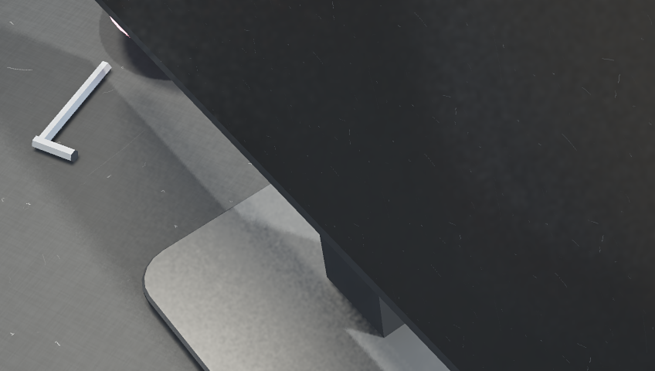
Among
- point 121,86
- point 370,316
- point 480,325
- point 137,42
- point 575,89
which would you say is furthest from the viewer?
point 121,86

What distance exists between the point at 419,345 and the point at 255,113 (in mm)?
163

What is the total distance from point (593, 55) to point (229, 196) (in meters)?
0.467

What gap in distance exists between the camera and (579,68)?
39.5 centimetres

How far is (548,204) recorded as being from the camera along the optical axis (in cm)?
46.0

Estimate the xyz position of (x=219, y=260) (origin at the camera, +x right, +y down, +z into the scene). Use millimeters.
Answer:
(-65, 45, 784)

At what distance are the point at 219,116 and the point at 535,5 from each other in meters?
0.367

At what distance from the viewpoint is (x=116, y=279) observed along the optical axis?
795 mm

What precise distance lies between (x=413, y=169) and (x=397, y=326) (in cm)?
21.2

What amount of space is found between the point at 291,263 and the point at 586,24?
0.420m

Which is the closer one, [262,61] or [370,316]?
[262,61]

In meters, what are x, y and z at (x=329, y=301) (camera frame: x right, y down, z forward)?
(0.001, 0.067, 0.757)

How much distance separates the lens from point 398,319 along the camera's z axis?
735 mm

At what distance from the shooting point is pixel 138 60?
0.915 metres

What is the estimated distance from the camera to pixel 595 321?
0.478 metres

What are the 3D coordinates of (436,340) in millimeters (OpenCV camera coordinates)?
(53, 75, 634)

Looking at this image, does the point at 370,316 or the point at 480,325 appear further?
the point at 370,316

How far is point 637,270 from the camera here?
431 mm

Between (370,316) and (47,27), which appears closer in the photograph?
(370,316)

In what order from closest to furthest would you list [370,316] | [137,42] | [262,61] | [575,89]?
[575,89] → [262,61] → [370,316] → [137,42]

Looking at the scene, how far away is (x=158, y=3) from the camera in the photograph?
726 millimetres

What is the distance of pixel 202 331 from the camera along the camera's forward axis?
0.752 meters

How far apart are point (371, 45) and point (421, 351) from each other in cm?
26.2
